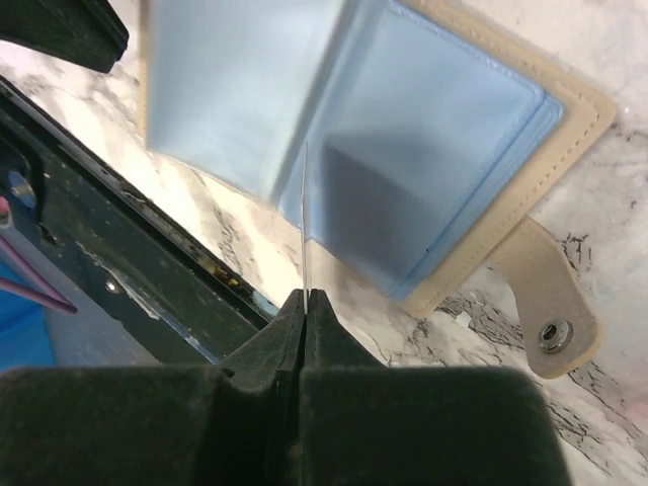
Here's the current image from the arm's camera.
How much farther off is the spot at (45, 322) than the spot at (509, 25)?
A: 32 centimeters B: 58 centimeters
A: 32 centimeters
the depth at the spot at (332, 353)?
A: 5 centimeters B: 8 centimeters C: 26 centimeters D: 15 centimeters
B: 8 centimeters
the depth at the spot at (338, 258)?
A: 17 centimeters B: 37 centimeters
A: 17 centimeters
How far back from the lens is the spot at (323, 51)?
A: 26 centimeters B: 13 centimeters
B: 13 centimeters
Answer this for the image: the spot at (429, 58) closer to the camera than the spot at (197, 243)?
A: Yes B: No
A: Yes
distance the spot at (45, 322) and the spot at (429, 58)
A: 93 centimeters B: 49 centimeters C: 25 centimeters
B: 49 centimeters
